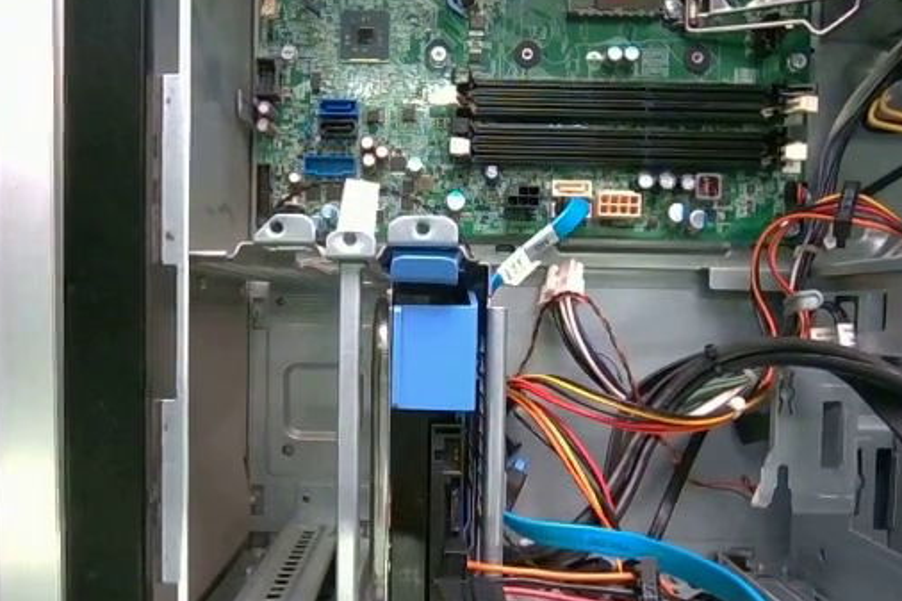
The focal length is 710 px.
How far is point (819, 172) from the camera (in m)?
0.309
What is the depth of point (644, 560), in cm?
17.4
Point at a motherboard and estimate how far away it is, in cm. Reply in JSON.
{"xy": [494, 63], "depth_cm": 31.4}
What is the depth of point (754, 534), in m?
0.334
